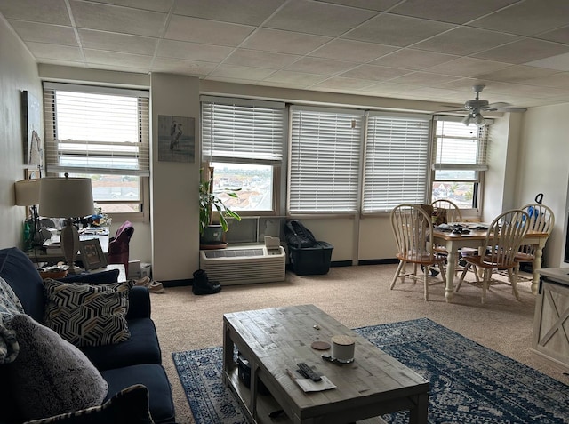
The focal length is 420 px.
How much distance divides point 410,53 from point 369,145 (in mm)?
2470

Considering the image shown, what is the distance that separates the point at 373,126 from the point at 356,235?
156cm

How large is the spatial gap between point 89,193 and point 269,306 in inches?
82.0

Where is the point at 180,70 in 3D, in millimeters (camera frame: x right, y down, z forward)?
(-1079, -1473, 4383)

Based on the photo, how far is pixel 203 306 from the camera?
4148 millimetres

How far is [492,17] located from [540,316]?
2.16 metres

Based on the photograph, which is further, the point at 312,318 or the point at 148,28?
the point at 148,28

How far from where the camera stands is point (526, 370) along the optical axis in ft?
9.69

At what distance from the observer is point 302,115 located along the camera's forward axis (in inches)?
221

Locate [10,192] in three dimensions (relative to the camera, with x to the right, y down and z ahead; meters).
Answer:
(-2.08, -0.15, 3.19)

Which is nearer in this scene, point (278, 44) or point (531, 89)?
point (278, 44)

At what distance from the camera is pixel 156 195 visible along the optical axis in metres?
4.65

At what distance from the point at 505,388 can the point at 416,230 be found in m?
2.06

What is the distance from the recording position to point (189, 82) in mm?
4629

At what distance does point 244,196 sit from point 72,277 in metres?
3.16

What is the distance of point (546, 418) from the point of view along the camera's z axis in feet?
7.79

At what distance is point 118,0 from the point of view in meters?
2.55

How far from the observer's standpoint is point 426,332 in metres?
3.60

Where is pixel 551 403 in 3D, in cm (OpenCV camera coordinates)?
(161, 115, 254)

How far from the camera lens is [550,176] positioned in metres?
5.88

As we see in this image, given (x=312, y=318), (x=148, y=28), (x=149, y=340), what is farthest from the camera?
(x=148, y=28)

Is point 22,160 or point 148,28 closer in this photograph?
point 148,28

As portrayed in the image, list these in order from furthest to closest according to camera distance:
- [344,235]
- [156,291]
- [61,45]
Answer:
[344,235] → [156,291] → [61,45]
